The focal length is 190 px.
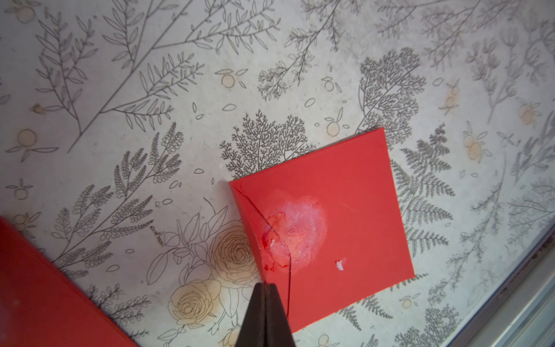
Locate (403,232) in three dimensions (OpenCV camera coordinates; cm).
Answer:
(9.8, 3.6, 14.3)

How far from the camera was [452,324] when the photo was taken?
0.162 meters

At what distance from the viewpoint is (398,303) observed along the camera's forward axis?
0.491ft

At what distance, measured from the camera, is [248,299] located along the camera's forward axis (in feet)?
0.417

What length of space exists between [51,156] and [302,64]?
14.4 centimetres

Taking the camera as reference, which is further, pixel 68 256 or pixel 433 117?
pixel 433 117

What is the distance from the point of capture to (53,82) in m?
0.097

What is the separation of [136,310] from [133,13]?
154 mm

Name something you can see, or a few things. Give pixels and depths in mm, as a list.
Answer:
- square red paper envelope (345, 195): 131 mm

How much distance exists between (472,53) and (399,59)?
0.060 metres

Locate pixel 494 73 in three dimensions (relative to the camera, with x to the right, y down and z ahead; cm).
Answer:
(16.5, -7.4, 14.3)

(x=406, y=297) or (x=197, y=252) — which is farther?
(x=406, y=297)

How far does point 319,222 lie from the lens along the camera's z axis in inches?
5.09

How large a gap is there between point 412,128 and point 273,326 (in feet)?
0.477

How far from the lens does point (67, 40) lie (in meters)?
0.096

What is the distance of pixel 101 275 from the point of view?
0.110m

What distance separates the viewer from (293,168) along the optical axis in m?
0.123
